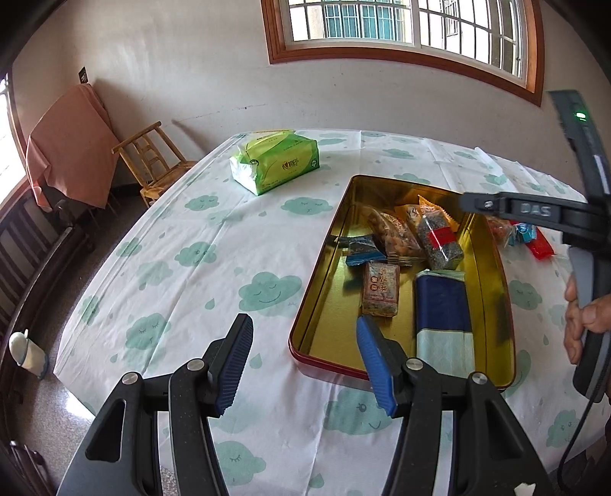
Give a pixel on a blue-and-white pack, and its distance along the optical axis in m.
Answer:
[443, 316], 0.179 m

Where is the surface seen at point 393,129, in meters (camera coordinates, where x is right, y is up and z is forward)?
(0.469, 0.683, 1.045)

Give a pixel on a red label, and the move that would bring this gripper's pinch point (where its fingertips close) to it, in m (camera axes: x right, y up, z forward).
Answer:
[438, 240], offset (0.135, 0.054, 0.078)

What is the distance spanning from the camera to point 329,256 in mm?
227

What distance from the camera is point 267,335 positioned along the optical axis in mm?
206

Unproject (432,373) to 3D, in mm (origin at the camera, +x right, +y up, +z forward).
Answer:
(44, -39, 65)

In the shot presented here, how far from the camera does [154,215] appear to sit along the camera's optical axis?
36.5 cm

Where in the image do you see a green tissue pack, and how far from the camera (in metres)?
[275, 163], 0.349 metres

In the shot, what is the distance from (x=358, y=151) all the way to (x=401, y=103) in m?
0.83

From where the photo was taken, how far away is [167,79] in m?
1.01

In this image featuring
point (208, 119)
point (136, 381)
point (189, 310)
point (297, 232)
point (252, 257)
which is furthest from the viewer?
point (208, 119)

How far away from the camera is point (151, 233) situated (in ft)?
1.09

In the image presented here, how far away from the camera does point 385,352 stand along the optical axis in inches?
3.16

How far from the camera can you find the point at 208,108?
3.806ft

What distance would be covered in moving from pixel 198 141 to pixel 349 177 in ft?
4.68

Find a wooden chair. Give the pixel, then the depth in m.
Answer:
(152, 163), 1.232 m

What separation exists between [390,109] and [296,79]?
1.678 ft

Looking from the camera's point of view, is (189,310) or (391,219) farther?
(391,219)

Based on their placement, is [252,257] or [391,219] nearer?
[391,219]

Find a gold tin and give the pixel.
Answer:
(328, 267)

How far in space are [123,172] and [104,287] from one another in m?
2.18

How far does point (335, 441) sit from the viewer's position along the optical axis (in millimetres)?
137
